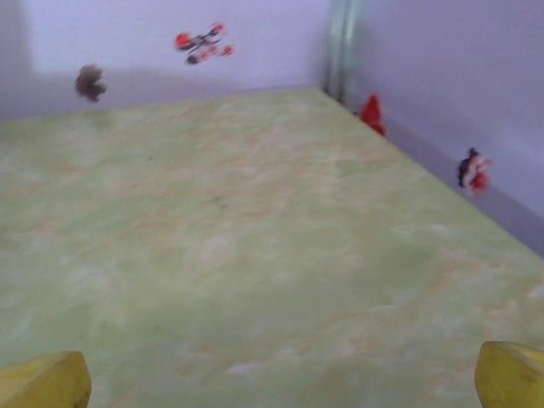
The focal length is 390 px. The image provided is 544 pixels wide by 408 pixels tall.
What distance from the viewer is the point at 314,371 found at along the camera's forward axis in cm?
18.4

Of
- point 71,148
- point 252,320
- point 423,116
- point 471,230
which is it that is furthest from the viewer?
point 423,116

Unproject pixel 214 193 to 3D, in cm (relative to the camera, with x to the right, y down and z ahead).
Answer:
(-4.6, -0.9, 30.9)

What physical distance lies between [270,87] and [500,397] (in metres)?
0.496

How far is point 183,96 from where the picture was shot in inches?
19.51

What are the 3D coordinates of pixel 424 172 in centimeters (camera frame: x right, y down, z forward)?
(13.5, -2.8, 34.3)

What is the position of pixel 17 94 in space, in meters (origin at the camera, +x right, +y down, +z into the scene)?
(-0.279, -0.120, 0.427)

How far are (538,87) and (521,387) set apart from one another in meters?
0.306

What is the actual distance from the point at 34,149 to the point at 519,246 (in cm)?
41.2

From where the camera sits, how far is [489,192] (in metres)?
0.365

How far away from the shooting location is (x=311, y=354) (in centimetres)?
19.1

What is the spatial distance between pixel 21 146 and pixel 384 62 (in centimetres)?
40.5

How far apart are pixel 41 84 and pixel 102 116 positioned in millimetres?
79

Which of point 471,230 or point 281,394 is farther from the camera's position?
point 471,230

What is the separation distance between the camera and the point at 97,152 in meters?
0.359

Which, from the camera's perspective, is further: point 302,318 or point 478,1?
point 478,1

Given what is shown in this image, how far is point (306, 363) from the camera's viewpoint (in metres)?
0.187

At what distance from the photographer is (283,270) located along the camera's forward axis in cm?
23.9

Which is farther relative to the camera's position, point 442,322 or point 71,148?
point 71,148

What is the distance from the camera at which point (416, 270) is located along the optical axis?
242mm

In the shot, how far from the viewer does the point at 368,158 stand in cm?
36.2

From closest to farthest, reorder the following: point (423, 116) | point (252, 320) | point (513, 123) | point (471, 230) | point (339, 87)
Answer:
point (252, 320) < point (471, 230) < point (513, 123) < point (423, 116) < point (339, 87)

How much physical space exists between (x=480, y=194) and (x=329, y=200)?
6.85 inches
